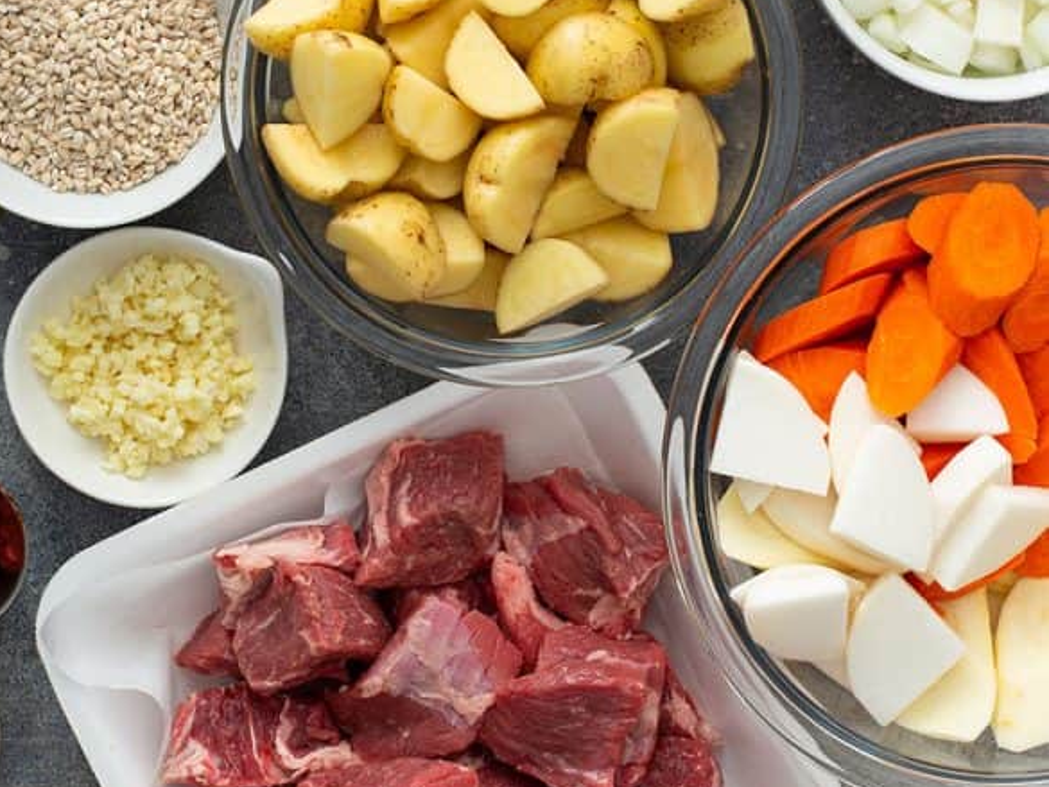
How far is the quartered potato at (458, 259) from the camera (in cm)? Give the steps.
Endpoints: (447, 204), (448, 301)
Actual size ~ 3.5 cm
Size in pixels = sqrt((448 - 447)**2 + (301 - 204)**2) = 97 px
Focal length ~ 2820 px
Distance from the camera = focal length * actual size / size in pixels = 2820 * 3.5 / 97 = 101.8 cm
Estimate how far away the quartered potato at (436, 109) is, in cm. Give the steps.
Endpoints: (384, 89), (473, 143)
Actual size ~ 3.7 cm
Size in pixels = sqrt((473 - 384)**2 + (143 - 89)**2) = 104 px
Distance from the camera = focal length * actual size / size in pixels = 2820 * 3.7 / 104 = 100.3 cm
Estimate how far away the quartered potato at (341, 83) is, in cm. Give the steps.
Endpoints: (329, 30), (329, 150)
Actual size ~ 4.3 cm
Size in pixels = 150 - 30 = 120 px
Distance from the camera = focal length * actual size / size in pixels = 2820 * 4.3 / 120 = 101.0 cm
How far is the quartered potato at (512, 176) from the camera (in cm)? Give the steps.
Endpoints: (558, 115), (497, 251)
Actual size ~ 5.4 cm
Size in pixels = sqrt((558 - 497)**2 + (251 - 115)**2) = 149 px
Distance from the camera = focal length * actual size / size in pixels = 2820 * 5.4 / 149 = 102.2 cm
